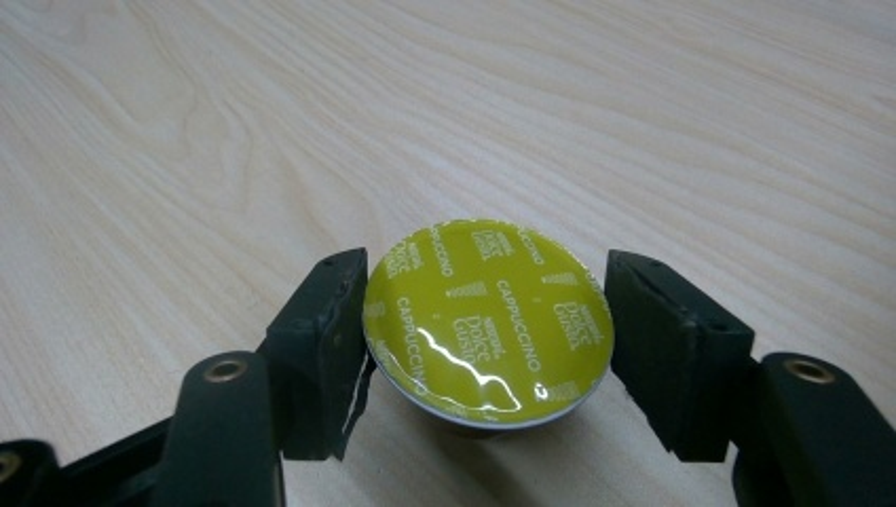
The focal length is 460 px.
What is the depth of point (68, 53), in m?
0.21
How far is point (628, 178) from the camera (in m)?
0.16
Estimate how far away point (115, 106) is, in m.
0.19
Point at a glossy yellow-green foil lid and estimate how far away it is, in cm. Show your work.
Pixel: (489, 324)
Opposite edges: (364, 324), (611, 324)
Apparent size = 611 - 364 = 247 px
Actual size ≈ 4.5 cm
Distance = focal length · actual size / apparent size = 460 · 4.5 / 247 = 8.4 cm
